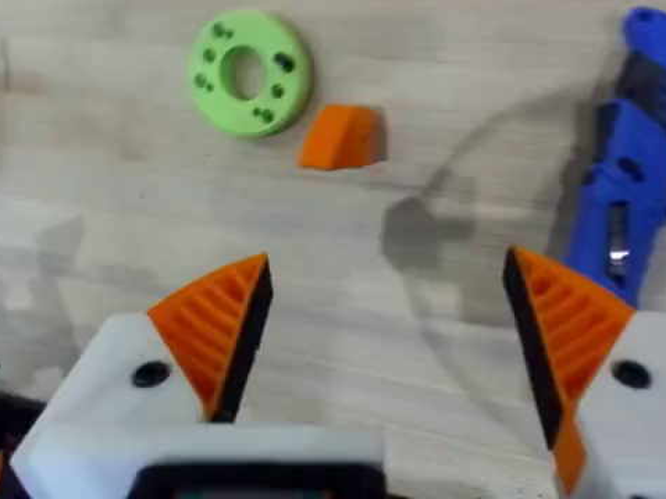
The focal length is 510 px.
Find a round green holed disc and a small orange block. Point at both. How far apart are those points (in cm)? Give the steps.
Round green holed disc: pixel (241, 31), depth ≈ 35.3 cm
Small orange block: pixel (339, 145), depth ≈ 29.3 cm
Gap across the image ≈ 11.6 cm
Depth gap = 35.3 − 29.3 = 6.0 cm
Total distance = √(gap across the image² + depth gap²) = √(11.6² + 6.0²) = 13.1 cm
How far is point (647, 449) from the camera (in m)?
0.091
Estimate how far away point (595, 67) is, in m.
0.322
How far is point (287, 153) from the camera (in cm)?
38.2
